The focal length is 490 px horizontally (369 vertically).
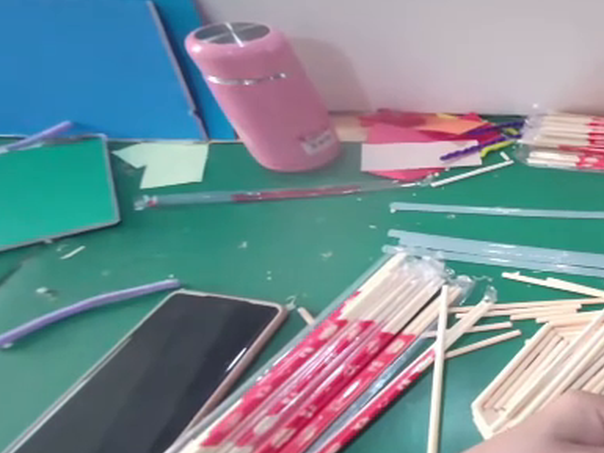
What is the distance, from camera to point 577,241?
1.109 ft

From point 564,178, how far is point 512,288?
14.2 centimetres

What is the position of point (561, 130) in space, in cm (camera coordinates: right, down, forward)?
(21.8, -12.1, 41.6)

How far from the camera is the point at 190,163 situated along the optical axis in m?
0.533

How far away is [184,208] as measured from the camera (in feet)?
1.583

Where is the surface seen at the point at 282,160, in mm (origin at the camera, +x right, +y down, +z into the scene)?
(-14, -72, 471)

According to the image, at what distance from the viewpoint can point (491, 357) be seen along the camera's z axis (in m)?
0.301

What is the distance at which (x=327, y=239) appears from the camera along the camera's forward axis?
0.416 meters

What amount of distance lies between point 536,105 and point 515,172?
0.388ft

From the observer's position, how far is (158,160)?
54.5 centimetres

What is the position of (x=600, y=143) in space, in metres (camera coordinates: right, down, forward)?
(0.247, -0.103, 0.393)

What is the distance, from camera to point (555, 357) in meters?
0.267

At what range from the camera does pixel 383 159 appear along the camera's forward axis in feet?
1.539

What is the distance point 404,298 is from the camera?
1.109 feet
